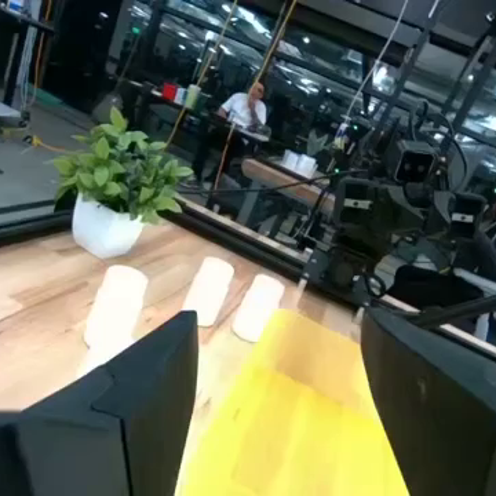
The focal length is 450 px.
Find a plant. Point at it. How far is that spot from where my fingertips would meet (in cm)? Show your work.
Where the fingertips would meet: pixel (285, 330), depth ≈ 11.0 cm
Plant: pixel (123, 174), depth ≈ 51.8 cm
Forward = object depth − fingertip depth = 51.8 − 11.0 = 40.8 cm
Right of the fingertips ≈ -15.0 cm
Down from the fingertips ≈ -10.9 cm
Total distance = √(forward² + right² + down²) = √(40.8² + (-15.0)² + (-10.9)²) = 44.8 cm
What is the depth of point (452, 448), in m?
0.07
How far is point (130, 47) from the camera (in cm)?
381.7
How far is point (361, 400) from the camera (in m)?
0.46
